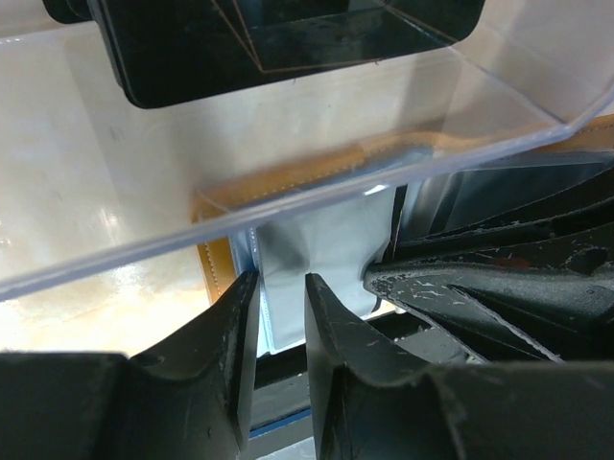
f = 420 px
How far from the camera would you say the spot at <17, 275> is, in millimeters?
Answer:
Approximately 111 millimeters.
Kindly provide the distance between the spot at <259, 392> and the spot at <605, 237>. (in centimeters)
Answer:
My estimate is 19 centimeters.
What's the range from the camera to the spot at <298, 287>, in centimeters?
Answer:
Roughly 16 centimeters.
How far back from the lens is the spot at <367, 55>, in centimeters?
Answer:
Roughly 6 centimeters.
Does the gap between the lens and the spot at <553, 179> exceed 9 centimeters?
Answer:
yes
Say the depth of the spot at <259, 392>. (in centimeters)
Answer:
I'd estimate 24 centimeters.
